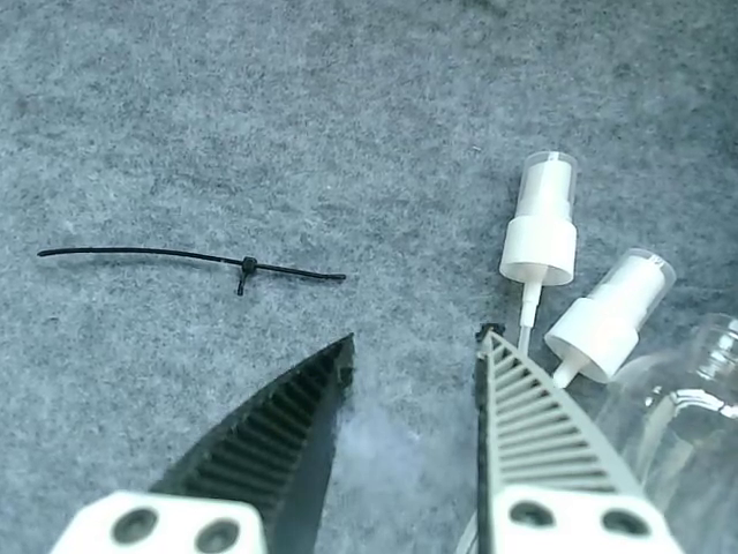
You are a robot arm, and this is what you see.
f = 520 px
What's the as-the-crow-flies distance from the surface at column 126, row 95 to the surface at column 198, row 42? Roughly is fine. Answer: 4 centimeters
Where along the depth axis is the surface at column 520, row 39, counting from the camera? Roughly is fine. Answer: 20 centimeters
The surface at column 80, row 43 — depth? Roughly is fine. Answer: 21 centimeters
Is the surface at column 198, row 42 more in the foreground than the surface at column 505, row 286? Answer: nope
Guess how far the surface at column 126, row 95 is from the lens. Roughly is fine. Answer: 20 centimeters
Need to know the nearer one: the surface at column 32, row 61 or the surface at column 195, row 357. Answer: the surface at column 195, row 357
